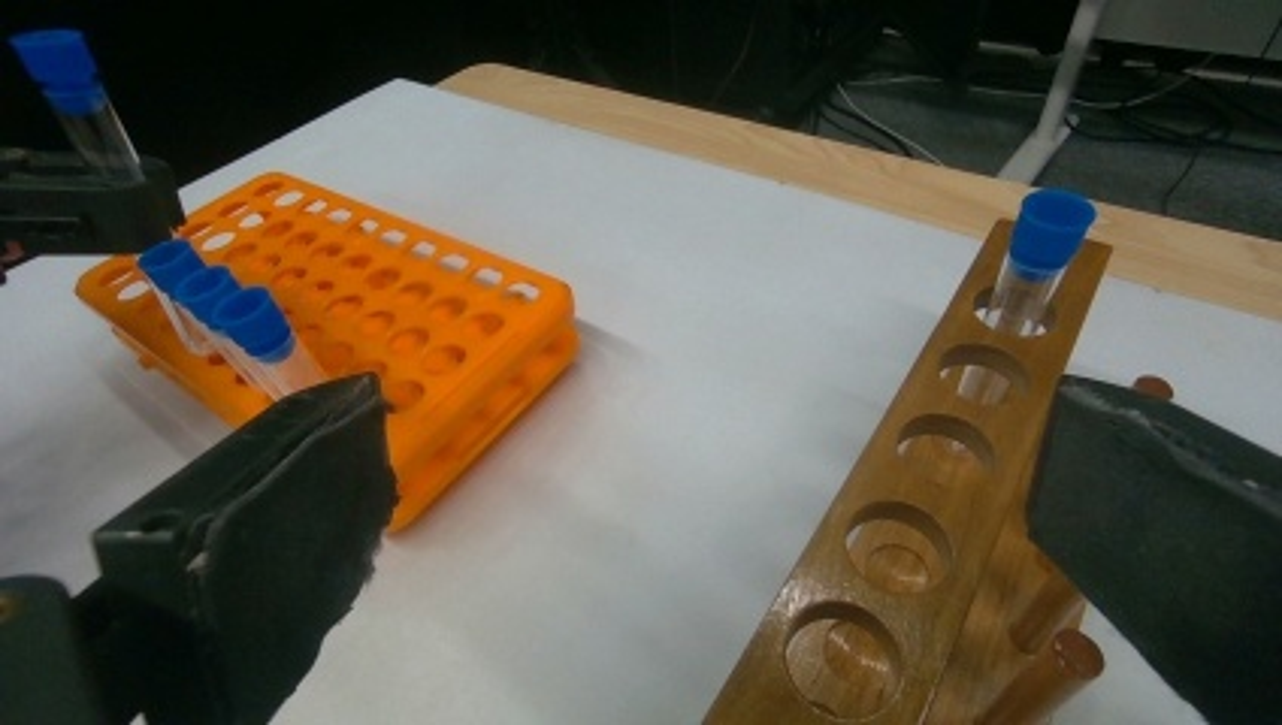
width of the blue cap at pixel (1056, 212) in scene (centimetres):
1.6
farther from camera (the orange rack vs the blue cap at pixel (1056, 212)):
orange rack
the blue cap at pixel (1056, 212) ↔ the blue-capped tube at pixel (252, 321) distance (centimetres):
21.4
